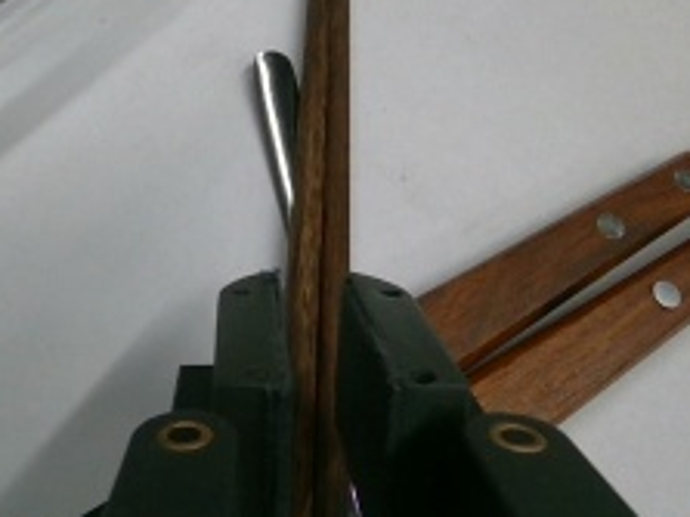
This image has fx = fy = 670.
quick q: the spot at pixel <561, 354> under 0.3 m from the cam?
Yes.
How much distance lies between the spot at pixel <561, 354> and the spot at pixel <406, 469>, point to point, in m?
About 0.066 m.
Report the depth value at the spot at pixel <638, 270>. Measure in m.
Close to 0.150 m.
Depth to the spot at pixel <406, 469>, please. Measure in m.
It's about 0.076 m away.
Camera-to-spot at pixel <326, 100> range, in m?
Roughly 0.158 m.
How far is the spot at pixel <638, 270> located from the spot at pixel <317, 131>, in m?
Looks like 0.074 m.
